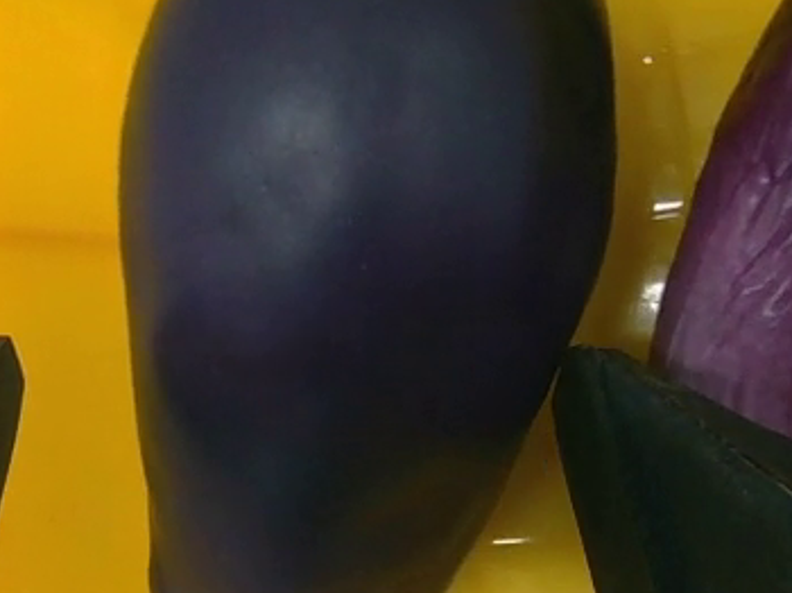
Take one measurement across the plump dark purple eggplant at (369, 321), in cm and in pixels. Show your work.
Physical size: about 5.9 cm
Edge pixels: (130, 321), (578, 321)
Size in the image = 578 - 130 = 448 px
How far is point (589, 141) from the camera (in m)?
0.122
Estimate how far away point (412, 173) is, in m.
0.114
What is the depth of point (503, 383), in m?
0.127
